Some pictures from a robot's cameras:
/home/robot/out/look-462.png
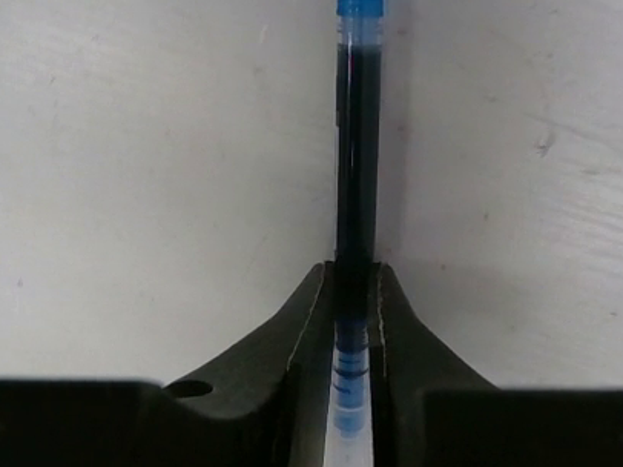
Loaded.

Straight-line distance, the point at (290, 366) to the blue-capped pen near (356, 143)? 6.1 cm
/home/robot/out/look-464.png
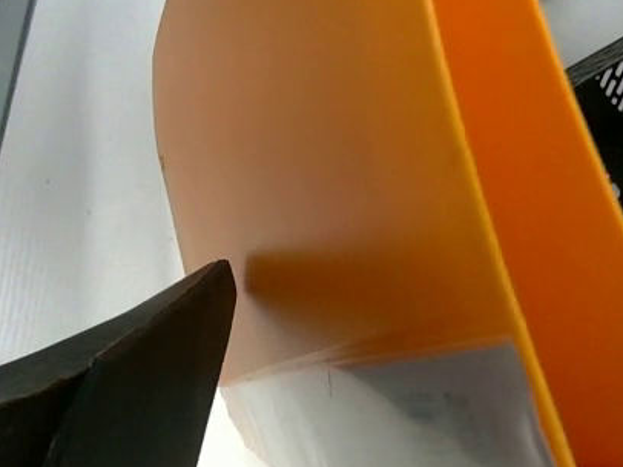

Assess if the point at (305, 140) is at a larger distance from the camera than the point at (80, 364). yes
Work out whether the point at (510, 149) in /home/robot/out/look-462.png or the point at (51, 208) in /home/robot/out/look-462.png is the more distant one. the point at (51, 208) in /home/robot/out/look-462.png
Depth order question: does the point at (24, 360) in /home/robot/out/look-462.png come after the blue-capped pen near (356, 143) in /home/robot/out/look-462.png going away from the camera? yes
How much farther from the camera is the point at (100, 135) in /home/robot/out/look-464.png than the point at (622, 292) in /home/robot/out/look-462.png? 36.9 cm
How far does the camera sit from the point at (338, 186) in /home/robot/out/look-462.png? 14.0 cm
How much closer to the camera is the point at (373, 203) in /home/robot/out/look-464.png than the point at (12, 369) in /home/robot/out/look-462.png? 11.0 cm
